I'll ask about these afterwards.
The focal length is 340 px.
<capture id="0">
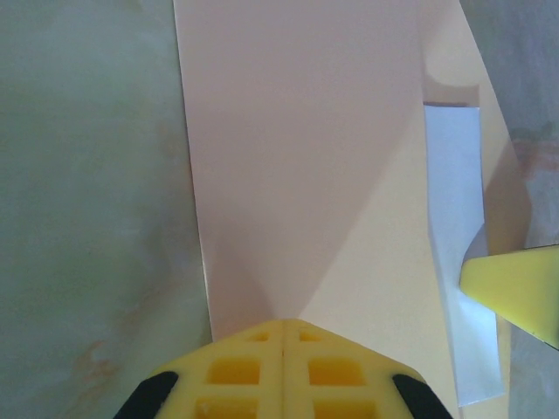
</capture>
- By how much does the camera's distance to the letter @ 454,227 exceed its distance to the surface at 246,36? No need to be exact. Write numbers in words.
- five centimetres
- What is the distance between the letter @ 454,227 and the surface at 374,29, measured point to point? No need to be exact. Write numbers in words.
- nine centimetres
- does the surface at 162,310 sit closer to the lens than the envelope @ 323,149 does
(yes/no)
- yes
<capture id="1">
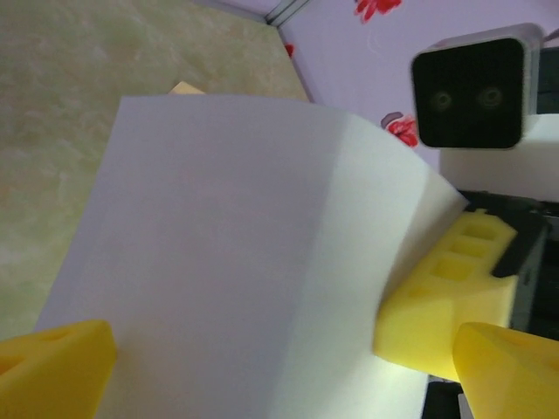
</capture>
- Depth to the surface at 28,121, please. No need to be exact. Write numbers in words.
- thirty-one centimetres
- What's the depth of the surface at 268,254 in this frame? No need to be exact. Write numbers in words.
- eight centimetres
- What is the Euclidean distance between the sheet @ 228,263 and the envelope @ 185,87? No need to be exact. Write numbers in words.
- forty-five centimetres
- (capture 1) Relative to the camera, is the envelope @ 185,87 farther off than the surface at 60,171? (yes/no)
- yes
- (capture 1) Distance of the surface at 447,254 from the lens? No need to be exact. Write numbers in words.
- eleven centimetres
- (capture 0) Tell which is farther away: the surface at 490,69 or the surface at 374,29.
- the surface at 490,69
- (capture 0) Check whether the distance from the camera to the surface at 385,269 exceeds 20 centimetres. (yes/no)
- no
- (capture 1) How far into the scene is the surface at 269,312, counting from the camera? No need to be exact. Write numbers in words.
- eight centimetres
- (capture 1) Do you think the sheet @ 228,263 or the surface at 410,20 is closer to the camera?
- the sheet @ 228,263
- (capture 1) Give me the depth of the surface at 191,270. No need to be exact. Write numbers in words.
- nine centimetres
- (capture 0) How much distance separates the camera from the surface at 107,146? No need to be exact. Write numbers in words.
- eight centimetres
